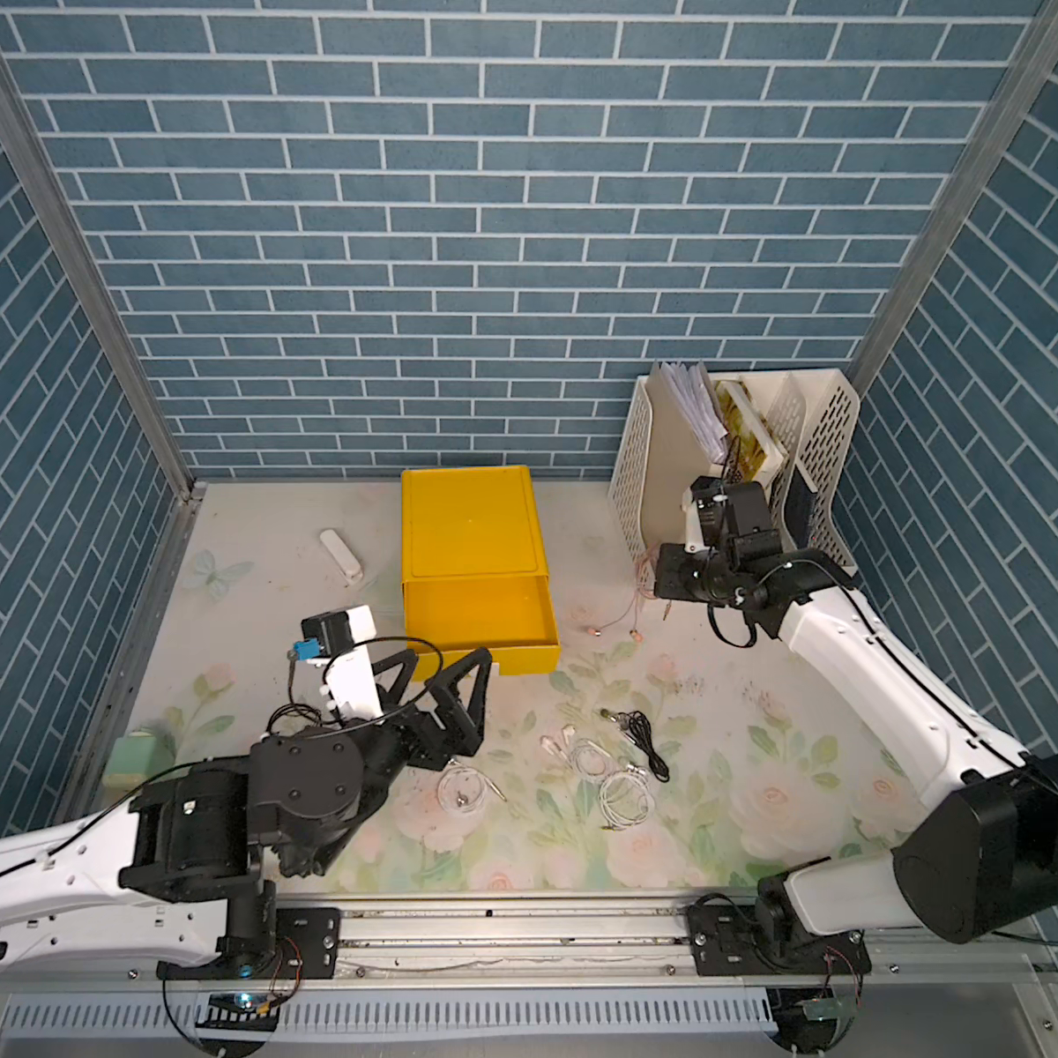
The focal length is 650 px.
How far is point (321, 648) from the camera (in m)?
0.484
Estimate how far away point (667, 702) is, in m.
0.956
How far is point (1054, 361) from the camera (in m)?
0.736
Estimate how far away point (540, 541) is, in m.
0.865
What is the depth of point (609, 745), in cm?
91.0
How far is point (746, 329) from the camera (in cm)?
103.0
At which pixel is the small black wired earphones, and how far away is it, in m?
(635, 724), 0.922 m
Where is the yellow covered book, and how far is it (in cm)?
(755, 452), 91.2 cm
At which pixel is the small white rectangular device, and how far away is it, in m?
(346, 559), 1.083 m
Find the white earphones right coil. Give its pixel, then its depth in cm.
(626, 797), 85.8 cm
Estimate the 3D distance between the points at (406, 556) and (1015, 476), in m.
0.755
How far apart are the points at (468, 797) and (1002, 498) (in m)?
0.773
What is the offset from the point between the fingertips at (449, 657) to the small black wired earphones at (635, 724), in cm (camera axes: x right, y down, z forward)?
25.4, 15.5, 33.3
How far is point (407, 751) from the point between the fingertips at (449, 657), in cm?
10.4
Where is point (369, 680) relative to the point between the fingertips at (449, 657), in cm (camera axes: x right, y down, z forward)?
-5.8, 0.1, -9.4
